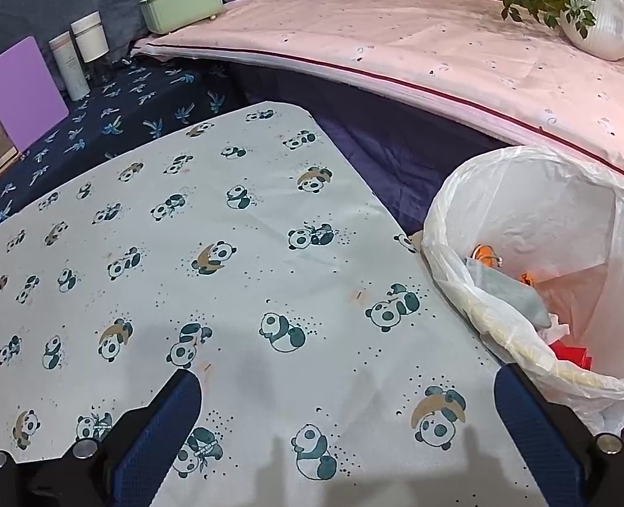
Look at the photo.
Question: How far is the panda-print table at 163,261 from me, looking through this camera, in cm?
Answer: The panda-print table at 163,261 is at a depth of 29.2 cm.

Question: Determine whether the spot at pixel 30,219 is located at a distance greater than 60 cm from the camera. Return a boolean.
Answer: false

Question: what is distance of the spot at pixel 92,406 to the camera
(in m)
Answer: The estimated depth of the spot at pixel 92,406 from the camera is 0.213 m.

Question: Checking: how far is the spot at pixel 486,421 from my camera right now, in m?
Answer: The spot at pixel 486,421 lies at roughly 0.174 m from the camera.

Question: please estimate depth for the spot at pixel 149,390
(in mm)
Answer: Relative to the camera, the spot at pixel 149,390 sits at a depth of 218 mm.

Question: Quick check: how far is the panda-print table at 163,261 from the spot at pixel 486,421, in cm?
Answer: Between the panda-print table at 163,261 and the spot at pixel 486,421, the distance is 26.5 cm.

